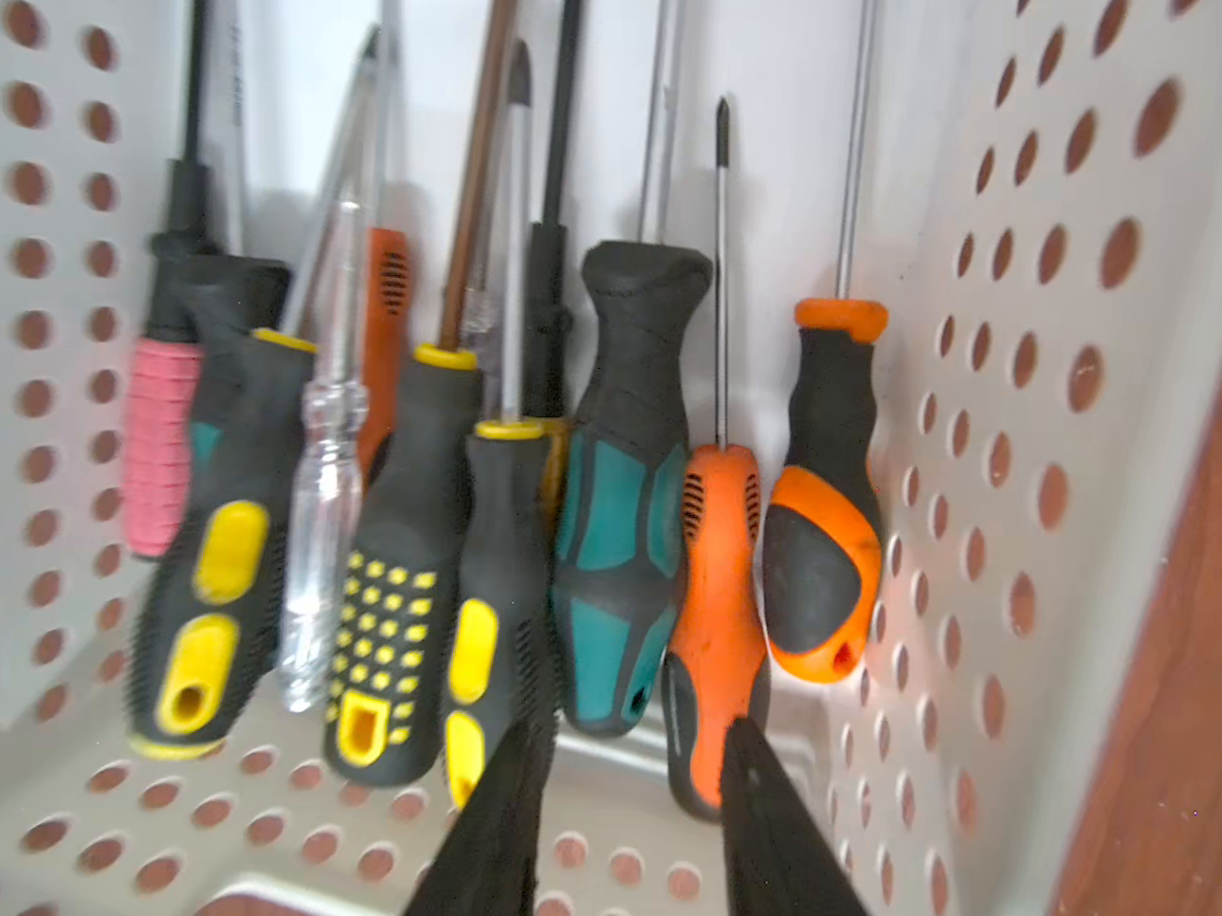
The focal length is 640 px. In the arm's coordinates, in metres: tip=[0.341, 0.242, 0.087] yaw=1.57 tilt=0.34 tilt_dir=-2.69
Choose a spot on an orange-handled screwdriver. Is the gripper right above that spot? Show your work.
Orange-handled screwdriver: at (718, 606)
Spot straight below the gripper: (658, 604)
Error right in the picture ~ 0.012 m
Error up in the picture ~ -0.004 m
Picture right, in the arm's axes = (cos(yaw), sin(yaw)) = (cos(1.57), sin(1.57)) = (0.001, 1.000)
Picture up, in the arm's axes = (-sin(yaw), cos(yaw)) = (-1.000, 0.001)
Move = error right * picture right + error up * picture up = 0.012 * (0.001, 1.000) + (-0.004) * (-1.000, 0.001) = (0.004, 0.012) m
New position = tip + move = (0.341, 0.242) + (0.004, 0.012) = (0.345, 0.254) m
Length of the move = sqrt(0.004**2 + 0.012**2) = 0.013 m
Lined up (within 0.02 m)? 0.013 < 0.02, so yes
